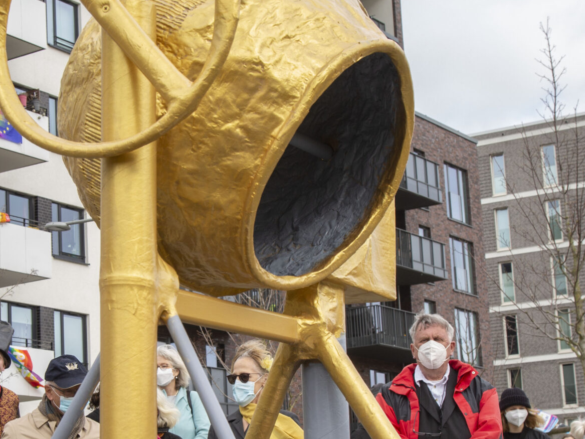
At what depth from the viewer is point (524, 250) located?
57645mm

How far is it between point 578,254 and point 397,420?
1326 centimetres

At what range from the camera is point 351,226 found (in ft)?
14.0

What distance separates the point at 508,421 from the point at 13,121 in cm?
599

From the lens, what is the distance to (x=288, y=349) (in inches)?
161

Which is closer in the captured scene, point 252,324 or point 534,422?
point 252,324

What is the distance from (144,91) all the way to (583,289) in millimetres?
45424

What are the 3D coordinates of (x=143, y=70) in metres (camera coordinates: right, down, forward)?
(-0.44, -0.44, 3.50)

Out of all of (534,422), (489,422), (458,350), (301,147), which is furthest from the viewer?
(458,350)

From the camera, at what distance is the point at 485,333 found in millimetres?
44750

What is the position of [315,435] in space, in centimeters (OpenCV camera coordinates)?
(8, 76, 418)

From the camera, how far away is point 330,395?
13.7 ft

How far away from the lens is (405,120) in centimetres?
421

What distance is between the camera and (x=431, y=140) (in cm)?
4382

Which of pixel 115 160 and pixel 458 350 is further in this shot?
pixel 458 350

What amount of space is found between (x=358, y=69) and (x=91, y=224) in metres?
25.8

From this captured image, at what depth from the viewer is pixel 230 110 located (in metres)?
3.55

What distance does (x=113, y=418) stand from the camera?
10.8ft

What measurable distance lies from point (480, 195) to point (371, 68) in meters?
56.4

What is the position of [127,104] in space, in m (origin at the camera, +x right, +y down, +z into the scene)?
(-0.49, -0.35, 3.54)

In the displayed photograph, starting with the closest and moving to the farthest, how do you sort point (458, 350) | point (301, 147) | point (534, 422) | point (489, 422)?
point (301, 147)
point (489, 422)
point (534, 422)
point (458, 350)

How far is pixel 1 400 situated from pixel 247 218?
5.15 m

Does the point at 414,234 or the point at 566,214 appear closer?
the point at 566,214
